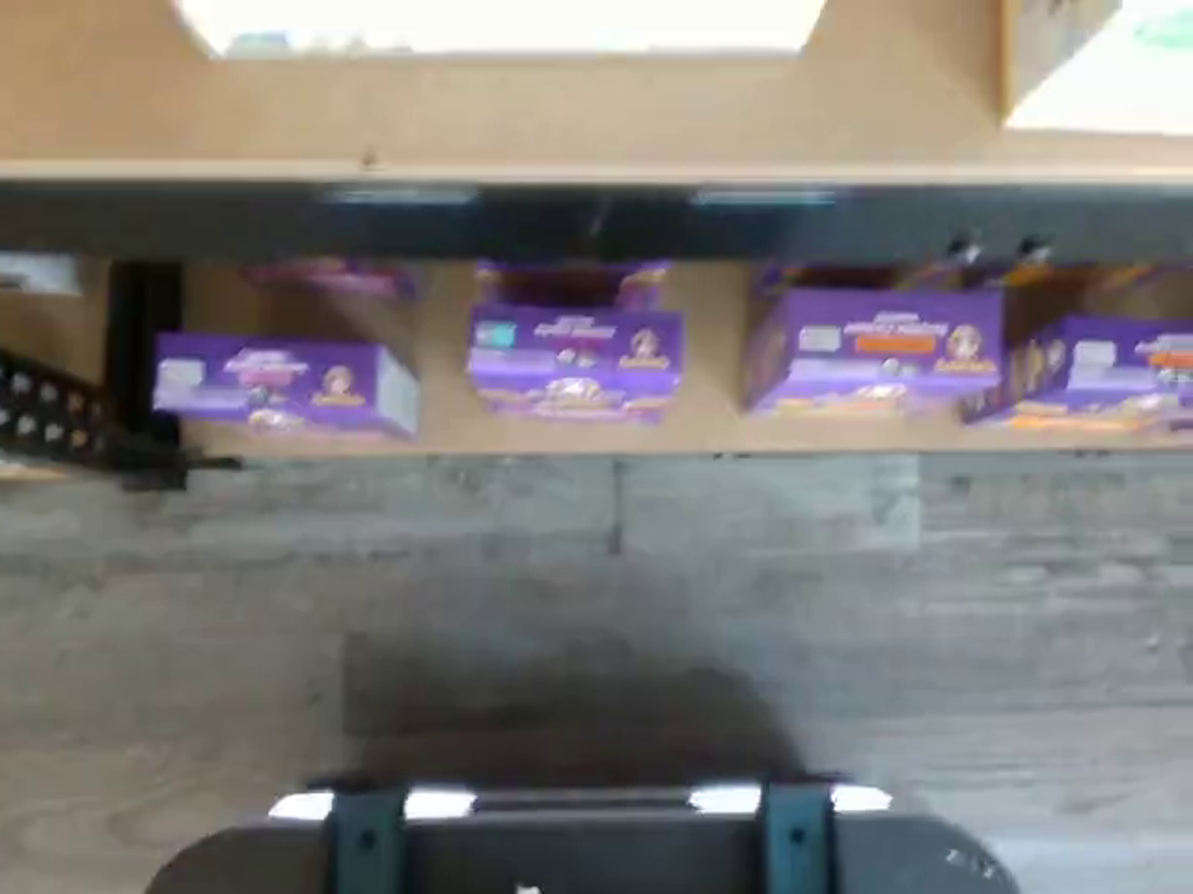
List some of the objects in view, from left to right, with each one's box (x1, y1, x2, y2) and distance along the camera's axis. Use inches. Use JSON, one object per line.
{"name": "white box", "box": [0, 251, 84, 298], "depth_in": 33.0}
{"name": "purple snack box", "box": [153, 333, 419, 436], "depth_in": 28.4}
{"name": "purple snack box", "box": [244, 257, 419, 302], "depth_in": 34.1}
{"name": "purple snack box", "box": [468, 305, 682, 423], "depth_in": 28.8}
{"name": "purple snack box", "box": [475, 261, 669, 311], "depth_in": 33.2}
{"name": "purple snack box", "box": [746, 289, 1003, 415], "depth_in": 28.7}
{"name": "purple snack box", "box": [962, 315, 1193, 432], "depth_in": 29.5}
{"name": "white box", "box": [1001, 0, 1193, 136], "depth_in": 9.5}

